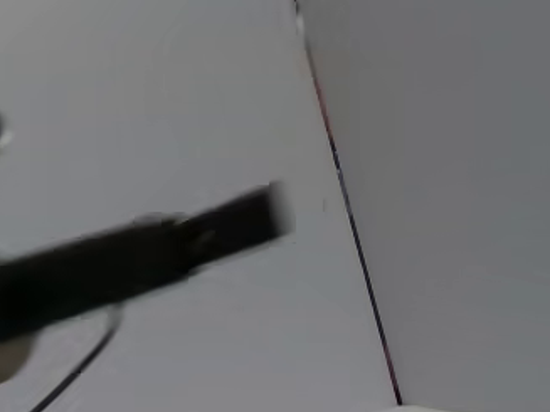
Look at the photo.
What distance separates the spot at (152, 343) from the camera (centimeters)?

92.1 cm

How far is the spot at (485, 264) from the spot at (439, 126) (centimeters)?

11.8 cm

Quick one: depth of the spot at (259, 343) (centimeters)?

96.2 cm

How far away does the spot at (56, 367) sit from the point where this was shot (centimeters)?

88.6 cm

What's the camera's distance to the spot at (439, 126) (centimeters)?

85.0 cm

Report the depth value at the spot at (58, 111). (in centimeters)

89.1 cm

